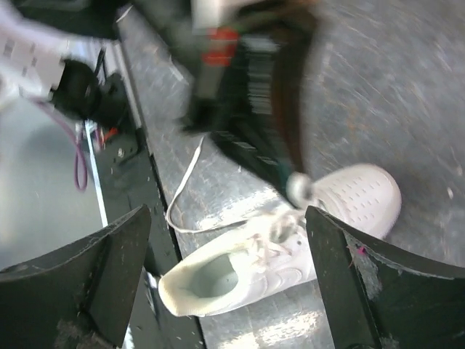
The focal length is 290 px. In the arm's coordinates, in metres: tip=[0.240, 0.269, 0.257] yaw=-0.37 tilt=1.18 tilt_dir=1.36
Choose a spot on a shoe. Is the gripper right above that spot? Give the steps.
Shoe: at (260, 258)
Going straight down, the gripper lands at: (286, 235)
Error right in the image ~ -0.025 m
Error up in the image ~ -0.022 m
Image right, in the arm's axes = (cos(yaw), sin(yaw)) = (cos(-0.37), sin(-0.37)) = (0.932, -0.362)
Image up, in the arm's axes = (-sin(yaw), cos(yaw)) = (0.362, 0.932)
Move = error right * image right + error up * image up = -0.025 * (0.932, -0.362) + (-0.022) * (0.362, 0.932) = (-0.031, -0.011) m
Target = tip + move = (0.240, 0.269) + (-0.031, -0.011) = (0.209, 0.258) m
Length of the move = sqrt((-0.031)**2 + (-0.011)**2) = 0.033 m
Lined up (within 0.02 m)? 0.033 >= 0.02, so no
